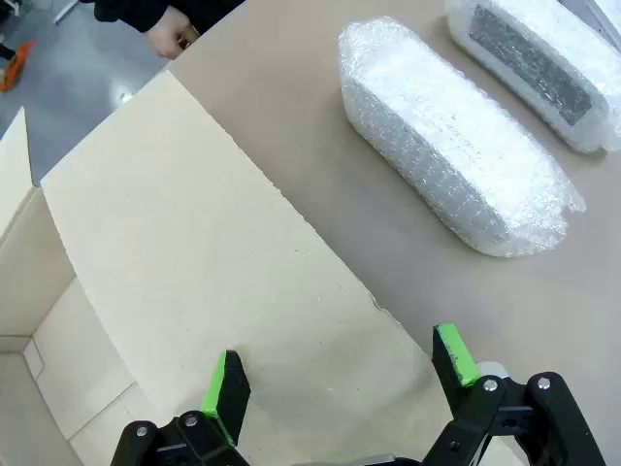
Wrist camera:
Query: From the camera's point of view, is the point at x=140, y=218 more than 3 inches away?
Result: yep
Query: What depth does the camera see the point at x=82, y=98 at?
Result: Somewhere near 61.2 inches.
Query: Quick one: depth of the point at x=376, y=328?
Result: Around 5.1 inches.
Query: depth from camera for the point at x=367, y=207
Result: It's 9.9 inches away.
Query: hey which is further back, the point at x=399, y=40 or the point at x=62, y=337
Result: The point at x=62, y=337.
Query: Depth to the point at x=476, y=402, please.
Result: Close to 3.1 inches.
